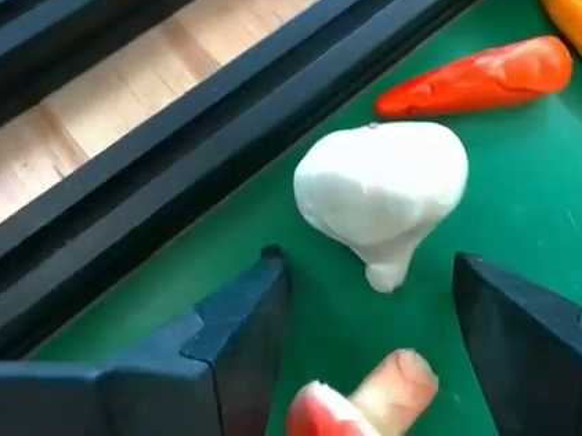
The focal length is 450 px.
Query: Let me know the depth of the white garlic bulb.
a) 6 cm b) 9 cm
Result: b) 9 cm
Query: Fingertips to the orange-red carrot: how far?
a) 3 cm b) 6 cm
Result: b) 6 cm
Query: Operator question: how far should I jog the arm left/right and up/down to center on the white garlic bulb?
a) right by 0 cm; up by 2 cm b) right by 0 cm; down by 2 cm
Result: a) right by 0 cm; up by 2 cm
